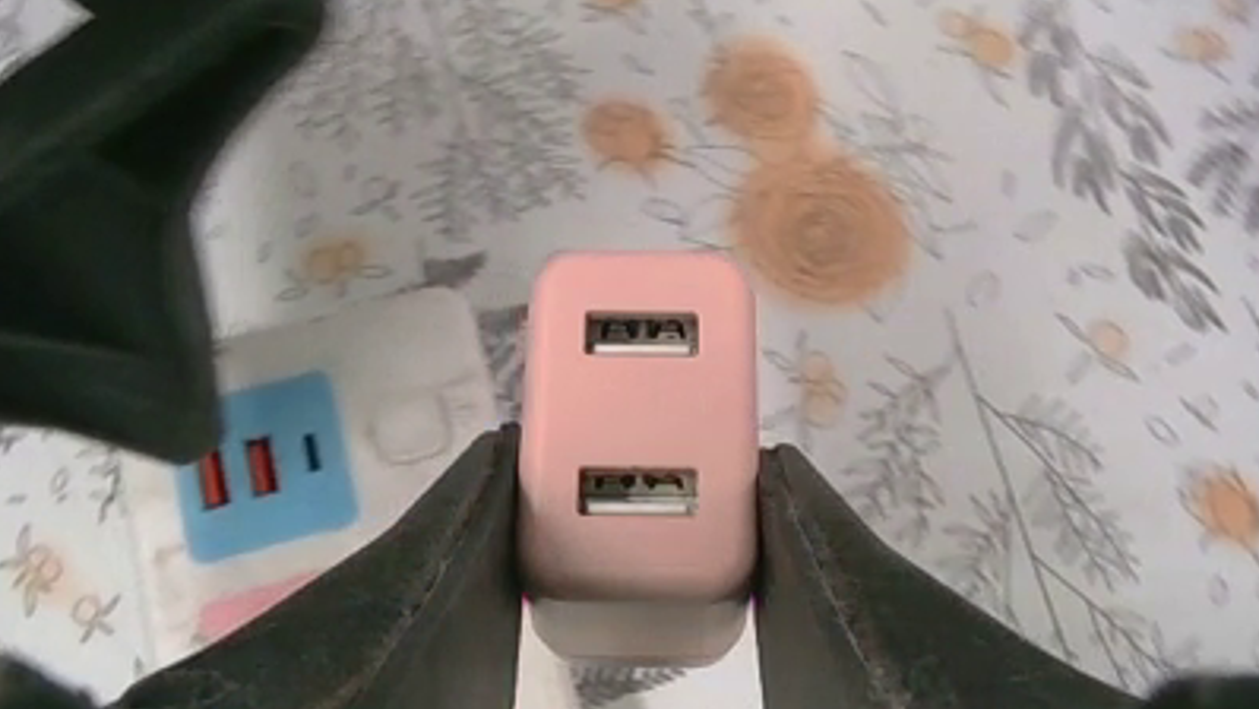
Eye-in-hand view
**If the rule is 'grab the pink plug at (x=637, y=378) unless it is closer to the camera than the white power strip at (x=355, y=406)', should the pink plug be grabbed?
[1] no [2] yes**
1

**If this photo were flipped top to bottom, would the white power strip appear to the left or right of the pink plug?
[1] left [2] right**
1

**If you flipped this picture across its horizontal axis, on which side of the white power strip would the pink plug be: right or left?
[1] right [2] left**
1

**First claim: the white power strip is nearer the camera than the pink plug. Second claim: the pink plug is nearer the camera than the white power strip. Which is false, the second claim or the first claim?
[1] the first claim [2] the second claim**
1

